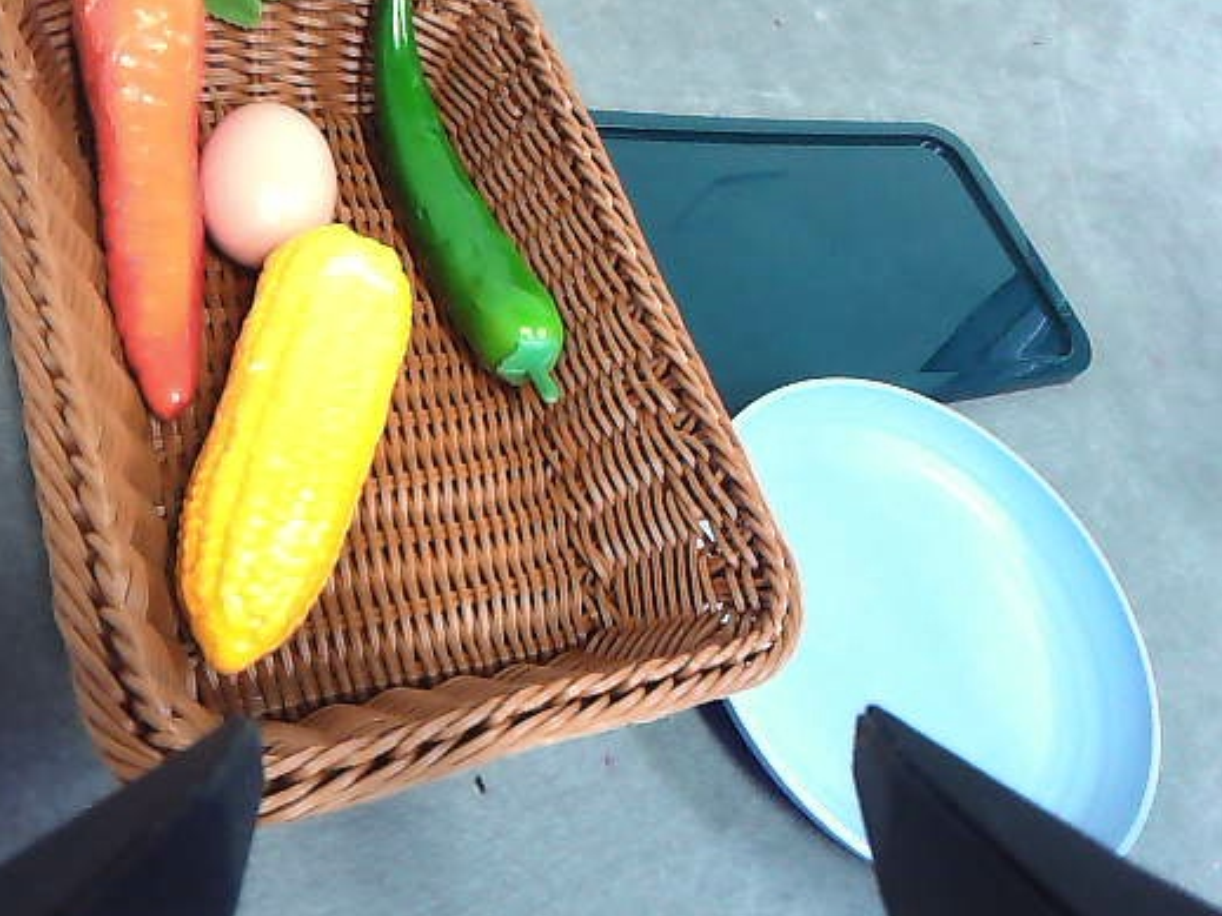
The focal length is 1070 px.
Operator: If I nudge the corn away from the green pepper at pixel [500, 304], which way does it travel in the photo, right or left?
Robot: left
Operator: After turning the image 90 degrees clockwise, is the green pepper at pixel [500, 304] above or below the corn?
Robot: below
Operator: If the photo is rotated 90 degrees clockwise, which ends up farther right: the green pepper at pixel [500, 304] or the corn?
Robot: the green pepper
Operator: If you cropped rows off the bottom of the photo one at a time, which of the corn or the green pepper at pixel [500, 304] would disappear first?
Robot: the corn
Operator: Counting pixel columns from the left edge, does the plate at pixel [964, 601] come before the middle column?
Robot: no
